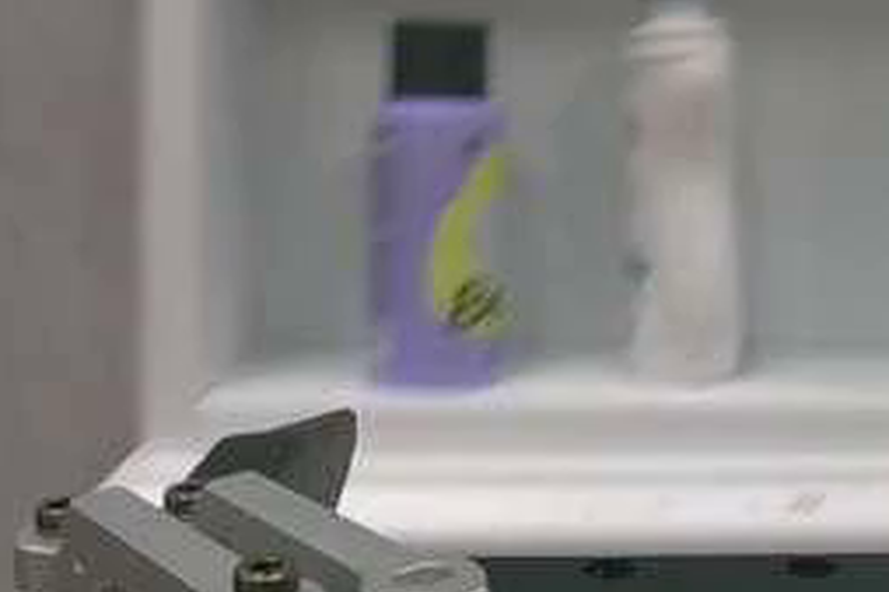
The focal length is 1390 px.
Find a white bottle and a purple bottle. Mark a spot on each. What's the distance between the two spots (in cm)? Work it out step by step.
White bottle: pixel (684, 239), depth ~ 47.4 cm
Purple bottle: pixel (435, 155), depth ~ 45.9 cm
Gap in the image plane ~ 8.8 cm
Depth gap = 47.4 - 45.9 = 1.5 cm
Straight-line distance = sqrt(gap in the image plane**2 + depth gap**2) = sqrt(8.8**2 + 1.5**2) = 8.9 cm
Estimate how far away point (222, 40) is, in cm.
44.9
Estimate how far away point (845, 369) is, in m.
0.504
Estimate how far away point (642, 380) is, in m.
0.477
